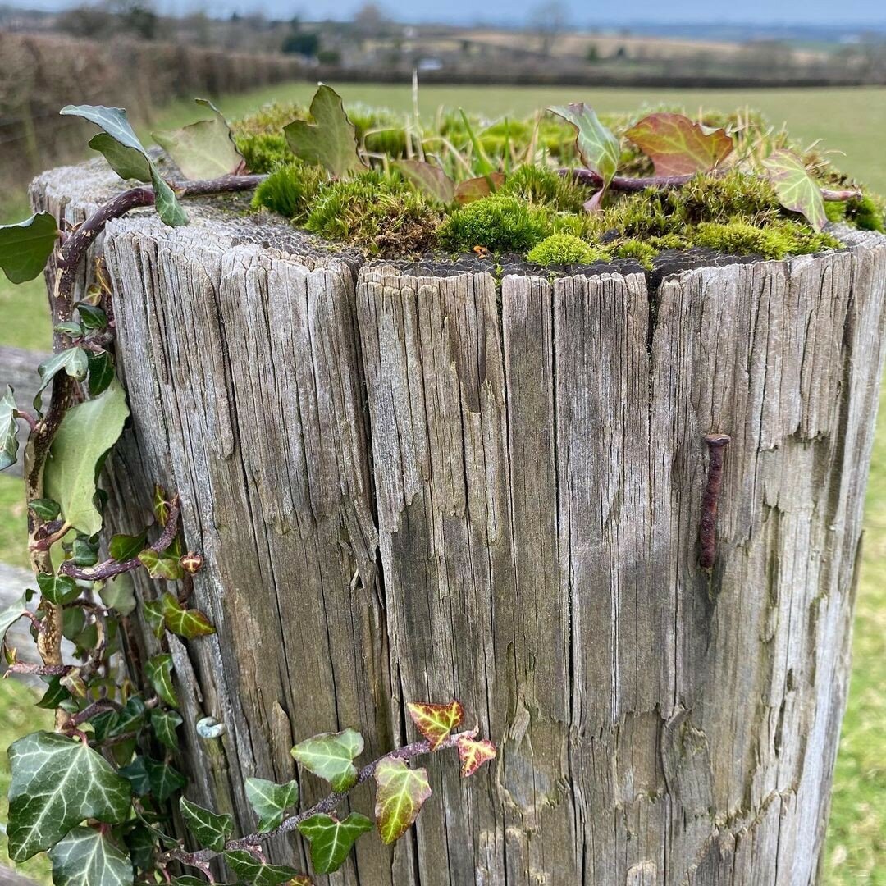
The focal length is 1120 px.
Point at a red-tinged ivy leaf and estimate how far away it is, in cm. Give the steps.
Location: (679, 144)
Edges: (626, 132), (728, 155)
Size in the image = sqrt((728 - 626)^2 + (155 - 132)^2) = 105 px
Real size ≈ 3.1 cm
Depth = focal length * real size / size in the image = 1120 * 3.1 / 105 = 33.1 cm
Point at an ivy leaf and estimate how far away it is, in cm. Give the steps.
Location: (84, 456)
Edges: (66, 520), (115, 382)
Size in the image = sqrt((115 - 66)^2 + (520 - 382)^2) = 146 px
Real size ≈ 4.0 cm
Depth = focal length * real size / size in the image = 1120 * 4.0 / 146 = 30.7 cm
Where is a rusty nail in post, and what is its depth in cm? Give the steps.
Location: (712, 498)
Edges: (705, 567), (718, 434)
Size in the image = sqrt((718 - 705)^2 + (567 - 434)^2) = 134 px
Real size ≈ 3.4 cm
Depth = focal length * real size / size in the image = 1120 * 3.4 / 134 = 28.4 cm
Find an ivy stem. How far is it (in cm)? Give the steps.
Location: (317, 808)
Edges: (161, 864), (477, 731)
Size in the image = sqrt((477 - 161)^2 + (864 - 731)^2) = 343 px
Real size ≈ 9.5 cm
Depth = focal length * real size / size in the image = 1120 * 9.5 / 343 = 31.0 cm
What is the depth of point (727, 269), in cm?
26.8
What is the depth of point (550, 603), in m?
0.291
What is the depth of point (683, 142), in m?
0.329
